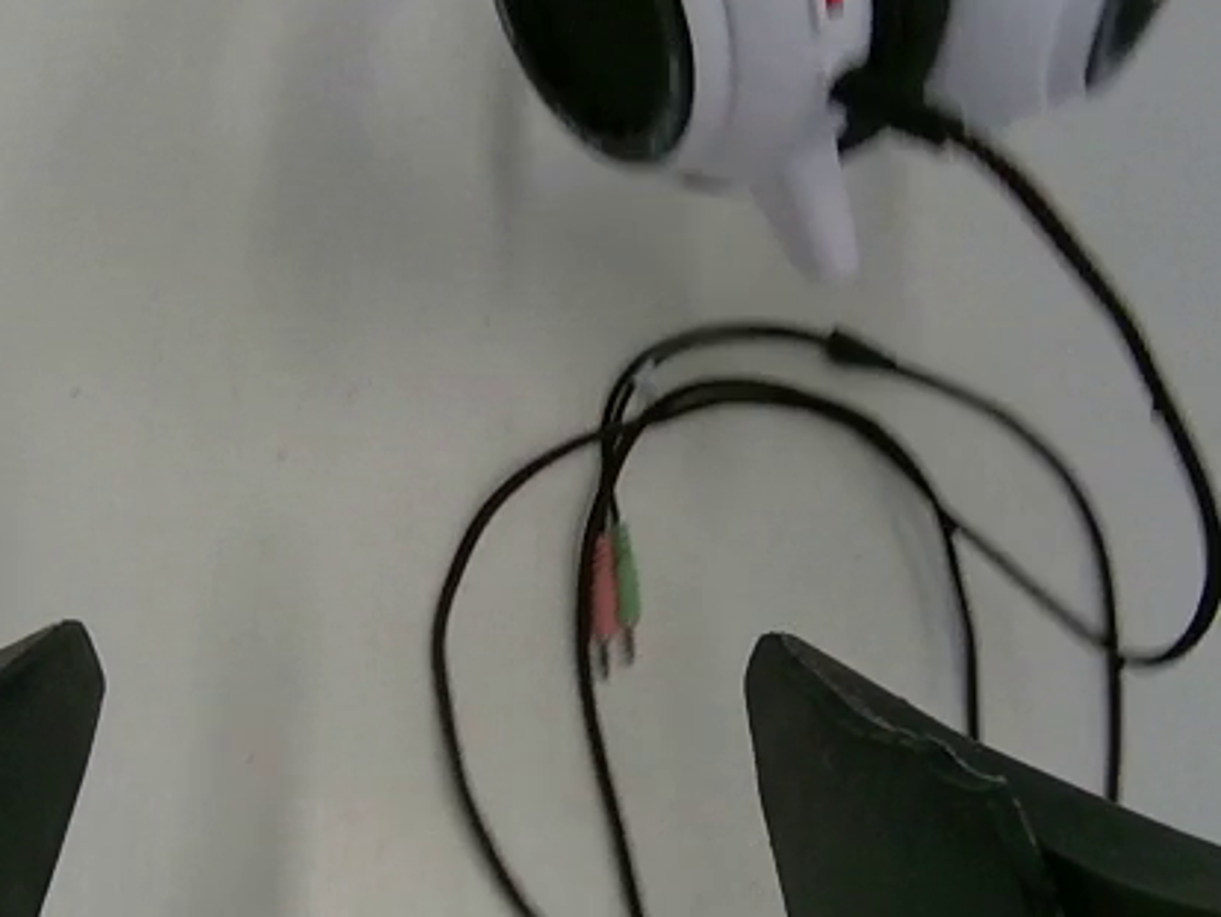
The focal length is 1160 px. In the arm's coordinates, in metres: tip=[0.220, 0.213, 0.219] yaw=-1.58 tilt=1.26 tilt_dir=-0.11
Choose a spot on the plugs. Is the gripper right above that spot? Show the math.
Plugs: at (614, 594)
Going straight down, the gripper lands at: (234, 823)
Offset right in the image ≈ 0.117 m
Offset up in the image ≈ 0.078 m
Image right, in the arm's axes = (cos(yaw), sin(yaw)) = (cos(-1.58), sin(-1.58)) = (-0.009, -1.000)
Image up, in the arm's axes = (-sin(yaw), cos(yaw)) = (1.000, -0.009)
Move = offset right × image right + offset up × image up = 0.117 × (-0.009, -1.000) + 0.078 × (1.000, -0.009) = (0.077, -0.118) m
New position = tip + move = (0.220, 0.213) + (0.077, -0.118) = (0.297, 0.095) m
Distance to move = √(0.077² + (-0.118)²) = 0.141 m
Lined up (within 0.02 m)? 0.141 ≥ 0.02, so no
